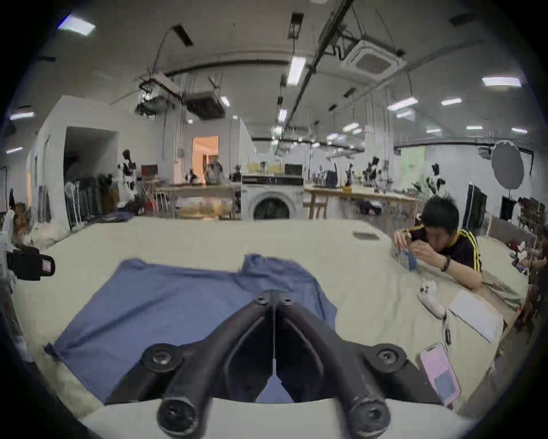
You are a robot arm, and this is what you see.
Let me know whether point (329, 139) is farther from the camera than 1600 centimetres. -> No.
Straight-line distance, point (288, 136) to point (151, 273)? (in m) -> 8.541 metres or so.
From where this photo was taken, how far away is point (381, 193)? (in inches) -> Estimated at 69.3 inches.
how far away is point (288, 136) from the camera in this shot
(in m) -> 7.619 metres or so.
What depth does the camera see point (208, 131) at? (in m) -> Approximately 5.577 metres.
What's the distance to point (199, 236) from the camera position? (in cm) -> Close to 74.9 centimetres.
